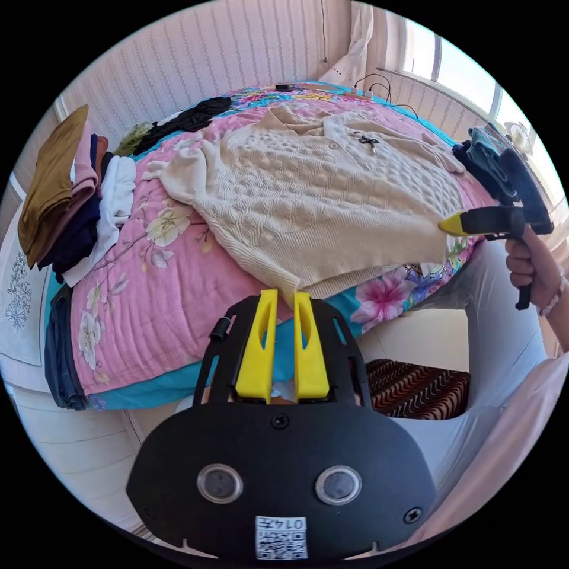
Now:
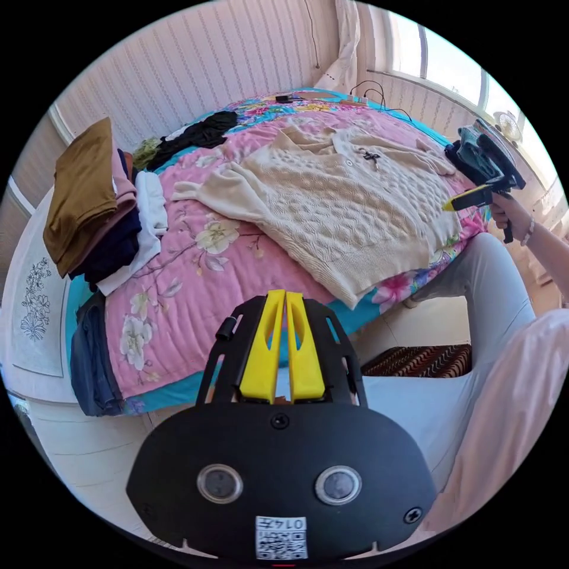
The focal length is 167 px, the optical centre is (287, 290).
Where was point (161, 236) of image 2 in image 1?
[122, 225]
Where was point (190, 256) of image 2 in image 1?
[139, 249]
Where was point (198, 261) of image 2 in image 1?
[145, 254]
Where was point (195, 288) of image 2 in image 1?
[138, 286]
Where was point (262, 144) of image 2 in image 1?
[245, 125]
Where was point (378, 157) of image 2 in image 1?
[376, 143]
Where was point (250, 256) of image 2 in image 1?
[196, 250]
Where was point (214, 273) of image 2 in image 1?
[156, 270]
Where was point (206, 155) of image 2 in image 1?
[187, 138]
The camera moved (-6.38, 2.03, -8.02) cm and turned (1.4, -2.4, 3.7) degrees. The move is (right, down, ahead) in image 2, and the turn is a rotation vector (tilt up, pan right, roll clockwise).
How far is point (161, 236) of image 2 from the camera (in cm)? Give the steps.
Same point in image 1: (122, 225)
Lens distortion: too large to triangulate
Depth ≈ 37.8 cm
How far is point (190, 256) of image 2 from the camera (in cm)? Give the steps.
Same point in image 1: (139, 249)
Lens distortion: too large to triangulate
Depth ≈ 33.9 cm
